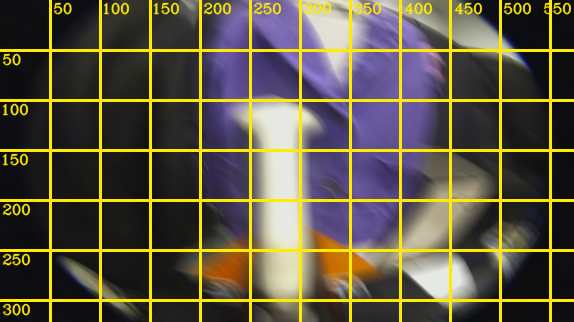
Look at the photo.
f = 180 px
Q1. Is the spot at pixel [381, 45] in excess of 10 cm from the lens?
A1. yes

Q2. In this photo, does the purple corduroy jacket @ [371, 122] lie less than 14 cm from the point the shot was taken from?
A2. no

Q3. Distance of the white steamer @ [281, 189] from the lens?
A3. 12.8 cm

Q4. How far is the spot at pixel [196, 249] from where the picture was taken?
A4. 125.4 cm

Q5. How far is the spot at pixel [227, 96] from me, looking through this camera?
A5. 27.9 cm

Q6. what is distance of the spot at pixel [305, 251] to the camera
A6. 10.3 cm

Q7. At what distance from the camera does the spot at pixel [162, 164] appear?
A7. 94.0 cm

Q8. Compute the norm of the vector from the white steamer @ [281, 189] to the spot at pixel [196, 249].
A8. 161.4 cm

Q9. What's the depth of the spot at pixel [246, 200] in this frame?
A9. 32.0 cm

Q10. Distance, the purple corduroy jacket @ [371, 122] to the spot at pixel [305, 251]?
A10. 26.8 cm

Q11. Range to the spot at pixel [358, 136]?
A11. 29.0 cm

